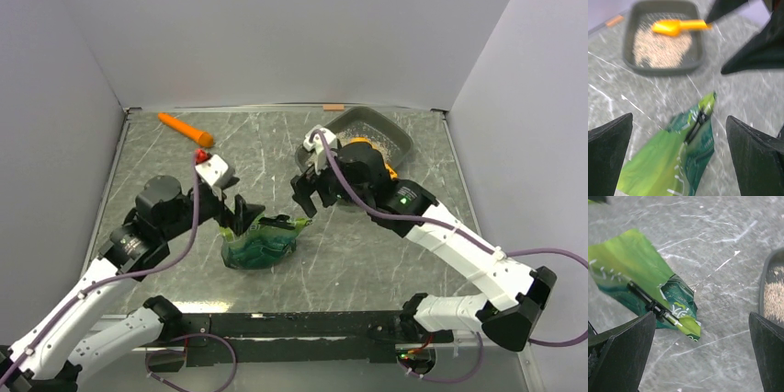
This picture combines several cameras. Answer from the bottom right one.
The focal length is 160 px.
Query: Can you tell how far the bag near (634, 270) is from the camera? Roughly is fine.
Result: Roughly 28 centimetres.
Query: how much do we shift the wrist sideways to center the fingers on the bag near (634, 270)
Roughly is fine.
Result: 12 centimetres left.
